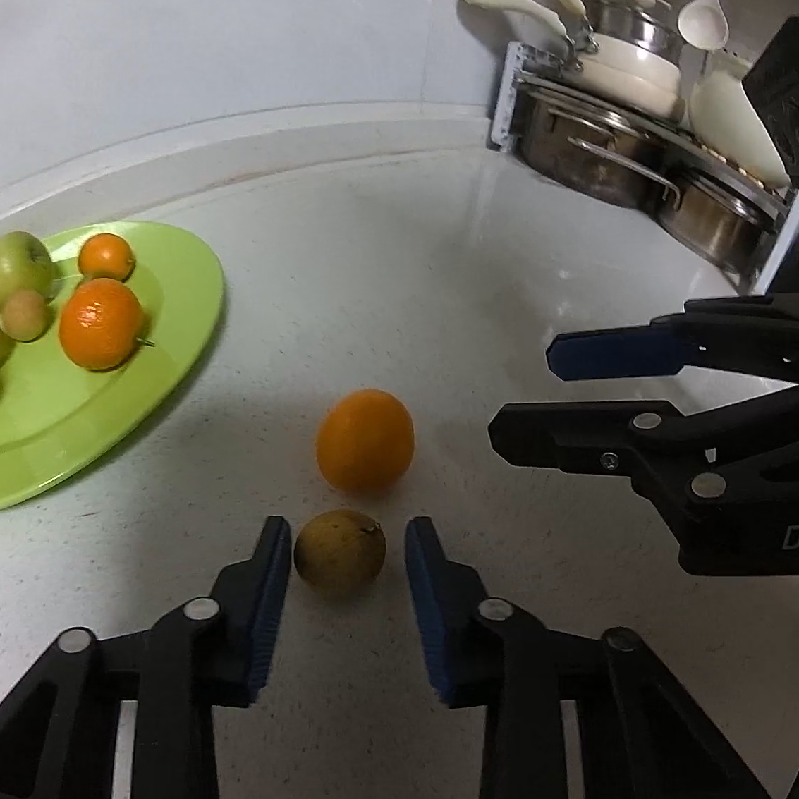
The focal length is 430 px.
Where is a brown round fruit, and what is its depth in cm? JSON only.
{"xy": [338, 551], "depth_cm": 11.2}
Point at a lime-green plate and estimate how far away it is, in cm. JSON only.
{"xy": [53, 415], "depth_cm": 15.7}
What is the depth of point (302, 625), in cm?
12.0
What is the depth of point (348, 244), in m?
0.267
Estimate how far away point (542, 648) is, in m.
0.064
